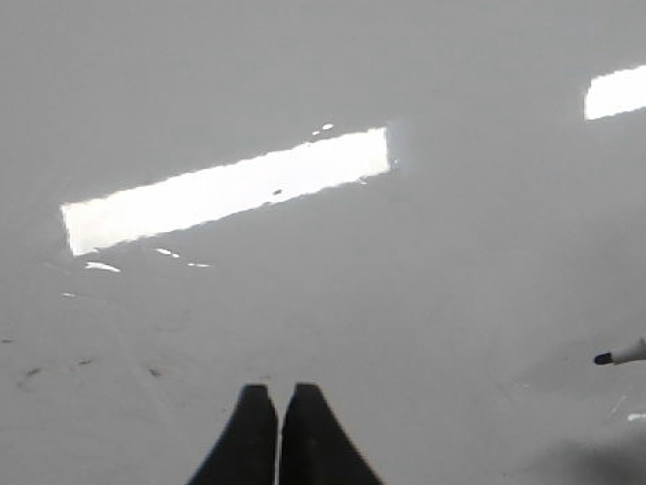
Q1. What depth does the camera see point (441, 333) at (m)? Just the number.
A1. 0.339

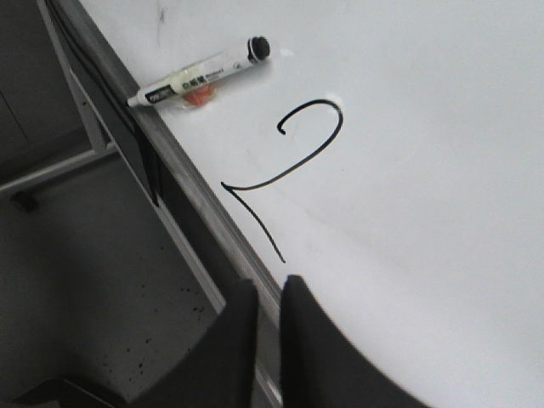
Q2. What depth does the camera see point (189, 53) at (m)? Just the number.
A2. 0.328

